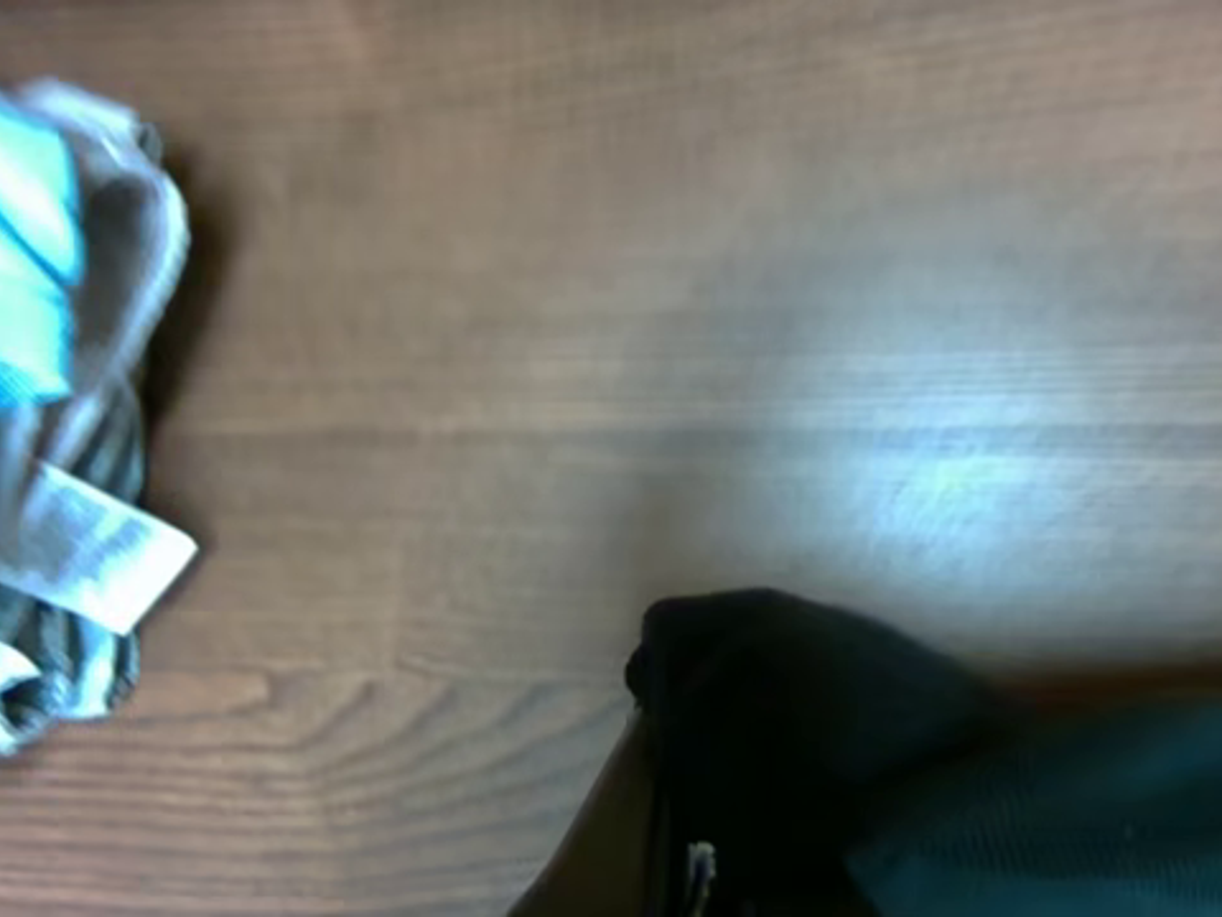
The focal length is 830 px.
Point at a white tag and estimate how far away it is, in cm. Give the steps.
Pixel: (95, 559)
Edges: (65, 608), (119, 501)
Size in the image = √((119 − 65)² + (608 − 501)²) = 120 px
True size ≈ 3.7 cm
Depth = focal length × true size / size in the image = 830 × 3.7 / 120 = 25.6 cm
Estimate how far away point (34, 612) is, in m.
0.260
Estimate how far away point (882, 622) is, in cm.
28.2
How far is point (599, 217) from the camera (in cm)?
29.9
